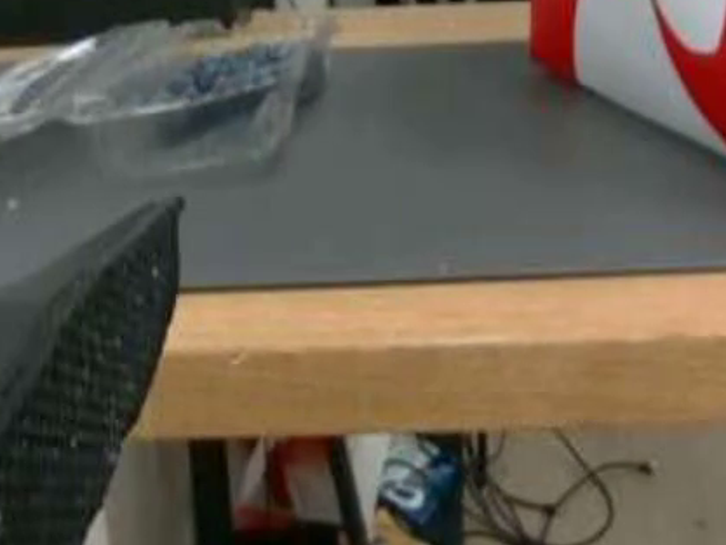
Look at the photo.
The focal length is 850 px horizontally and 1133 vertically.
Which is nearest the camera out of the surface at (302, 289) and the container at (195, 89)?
The surface at (302, 289)
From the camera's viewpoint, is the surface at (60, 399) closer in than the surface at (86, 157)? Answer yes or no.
Yes
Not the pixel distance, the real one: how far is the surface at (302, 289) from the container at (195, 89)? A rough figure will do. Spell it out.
One hundred eighty-four millimetres
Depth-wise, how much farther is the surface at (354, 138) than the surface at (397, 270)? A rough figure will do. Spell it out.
One hundred thirty-three millimetres
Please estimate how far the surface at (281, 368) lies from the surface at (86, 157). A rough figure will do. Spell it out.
Two hundred four millimetres
